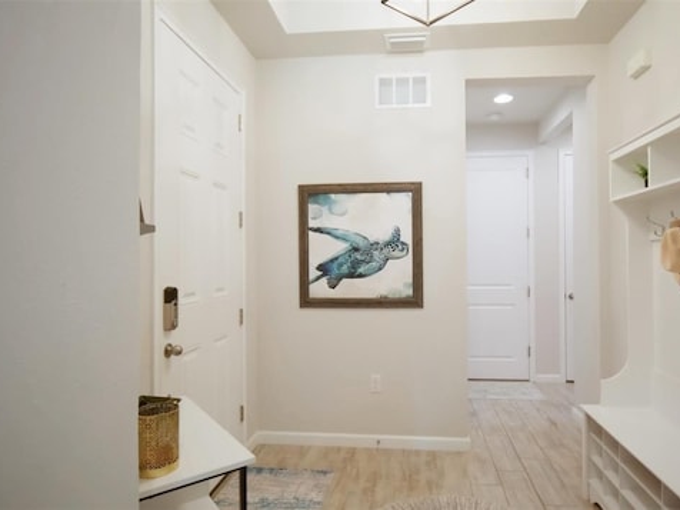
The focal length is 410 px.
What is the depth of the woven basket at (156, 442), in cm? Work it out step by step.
Endpoints: (158, 396), (156, 478)
Real size ≈ 19.4 cm
Size in pixels = √((158 - 156)² + (478 - 396)²) = 82 px
Depth = focal length · real size / size in pixels = 410 · 19.4 / 82 = 97.0 cm
